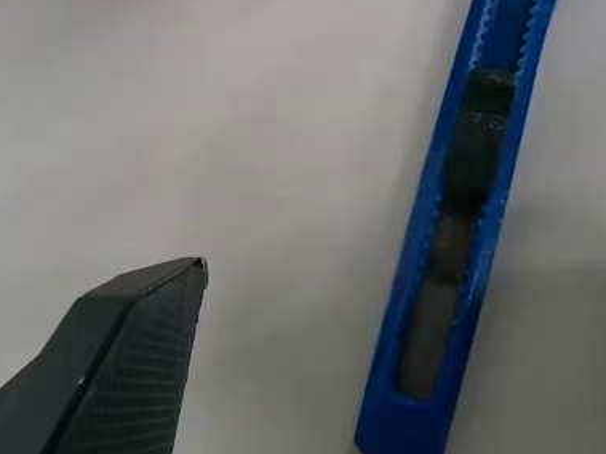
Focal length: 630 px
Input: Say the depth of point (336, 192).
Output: about 110 millimetres
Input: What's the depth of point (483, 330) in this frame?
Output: about 99 millimetres
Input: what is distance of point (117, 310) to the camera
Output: about 75 millimetres
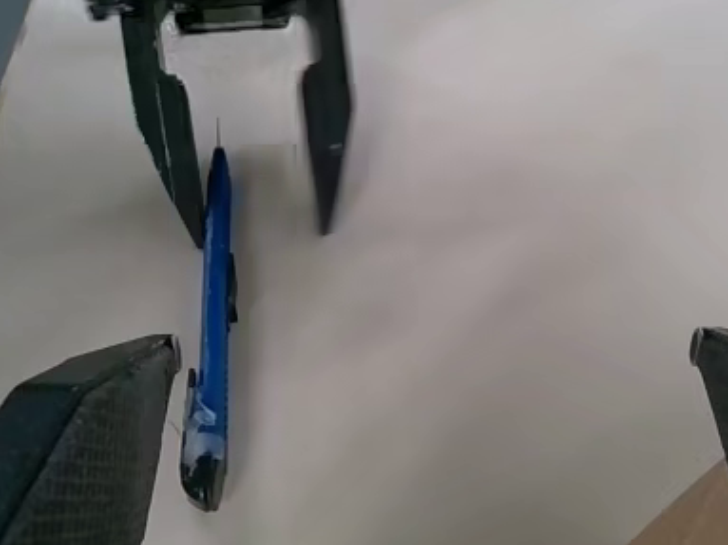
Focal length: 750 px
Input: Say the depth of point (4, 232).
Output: about 237 millimetres
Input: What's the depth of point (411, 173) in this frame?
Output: about 260 millimetres
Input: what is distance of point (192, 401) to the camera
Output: about 198 millimetres
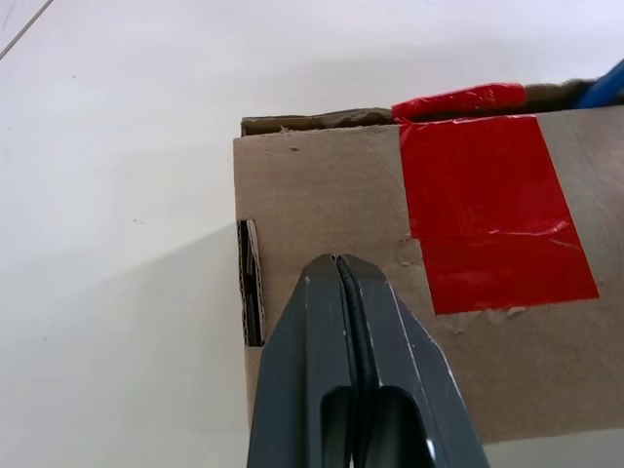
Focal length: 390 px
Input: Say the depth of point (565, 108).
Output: about 125 millimetres
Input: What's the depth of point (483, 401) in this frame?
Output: about 93 millimetres
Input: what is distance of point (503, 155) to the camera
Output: about 115 millimetres
